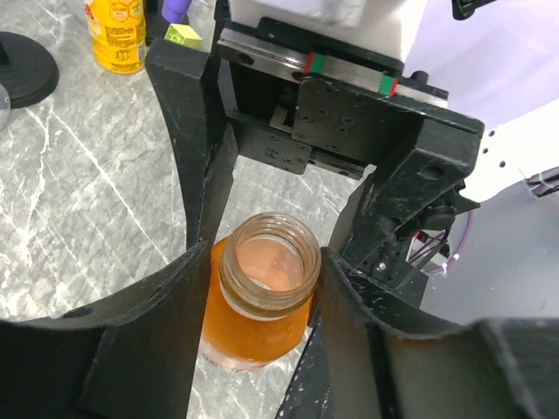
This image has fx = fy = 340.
Who's closer to the camera, the point at <460, 230> or the point at <27, 65>?
point at <27, 65>
Who's closer to the camera, the point at <291, 212> or the point at <530, 122>?
point at <530, 122>
Who's closer to the camera, the point at <88, 88> or the point at <123, 396>?
point at <123, 396>
I'd like the distance from the camera to the point at <487, 92>. (in mm) Number only.
591
what is distance between the point at <123, 396> and the point at <88, 88>
(in mm) Number only.
478
